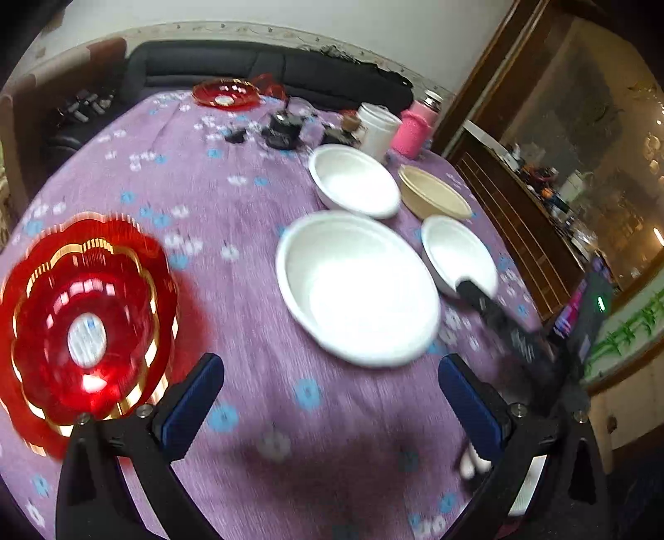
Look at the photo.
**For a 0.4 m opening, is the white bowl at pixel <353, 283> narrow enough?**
Yes

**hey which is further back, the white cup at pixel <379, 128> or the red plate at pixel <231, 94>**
red plate

